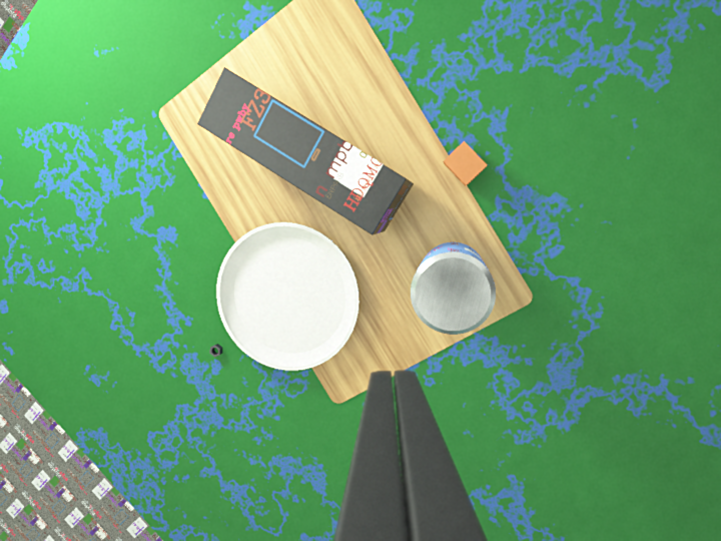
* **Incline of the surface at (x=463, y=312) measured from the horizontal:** 0°
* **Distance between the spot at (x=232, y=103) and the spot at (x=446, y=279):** 25.2 cm
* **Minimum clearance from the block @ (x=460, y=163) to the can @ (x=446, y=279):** 5.7 cm
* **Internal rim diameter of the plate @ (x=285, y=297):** 15.8 cm
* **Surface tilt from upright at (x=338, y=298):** 90°
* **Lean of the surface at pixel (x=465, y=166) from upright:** 90°
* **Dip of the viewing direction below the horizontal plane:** 76°
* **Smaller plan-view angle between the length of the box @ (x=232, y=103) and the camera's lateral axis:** 31°
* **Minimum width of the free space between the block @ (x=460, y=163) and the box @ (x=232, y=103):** 3.6 cm
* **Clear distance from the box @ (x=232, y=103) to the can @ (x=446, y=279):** 5.0 cm
